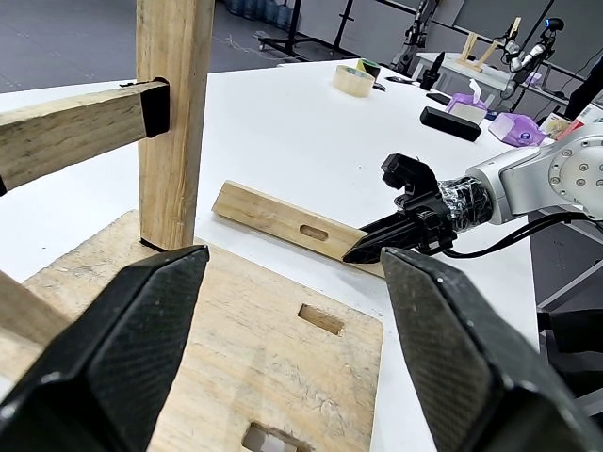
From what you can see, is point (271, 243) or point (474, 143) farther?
point (474, 143)

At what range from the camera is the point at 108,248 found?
214mm

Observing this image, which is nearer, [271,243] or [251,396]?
[251,396]

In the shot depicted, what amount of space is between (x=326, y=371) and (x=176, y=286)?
0.479 feet

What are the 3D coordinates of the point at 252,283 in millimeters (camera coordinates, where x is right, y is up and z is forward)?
(-39, -34, 228)

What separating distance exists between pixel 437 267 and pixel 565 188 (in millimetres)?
250

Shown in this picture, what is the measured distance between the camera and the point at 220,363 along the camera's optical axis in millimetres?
176

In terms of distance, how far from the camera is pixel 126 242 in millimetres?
223

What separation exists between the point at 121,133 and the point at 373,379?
21.2 centimetres

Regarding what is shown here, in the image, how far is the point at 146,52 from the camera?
0.157m

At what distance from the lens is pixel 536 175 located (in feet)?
0.804

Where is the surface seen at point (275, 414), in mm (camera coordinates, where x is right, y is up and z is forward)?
(-15, -100, 165)

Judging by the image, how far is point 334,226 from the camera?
29.8 centimetres

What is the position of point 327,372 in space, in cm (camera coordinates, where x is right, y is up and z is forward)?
(1.7, -8.8, 19.1)

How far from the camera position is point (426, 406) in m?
0.069

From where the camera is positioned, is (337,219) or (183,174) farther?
(337,219)

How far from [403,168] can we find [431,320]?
0.731ft

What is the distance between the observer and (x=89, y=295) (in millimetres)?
184

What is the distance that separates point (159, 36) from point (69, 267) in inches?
6.18

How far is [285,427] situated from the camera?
161 mm

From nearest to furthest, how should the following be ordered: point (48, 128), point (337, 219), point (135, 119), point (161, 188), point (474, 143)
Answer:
point (48, 128)
point (135, 119)
point (161, 188)
point (337, 219)
point (474, 143)

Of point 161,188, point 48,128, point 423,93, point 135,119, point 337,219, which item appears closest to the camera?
point 48,128
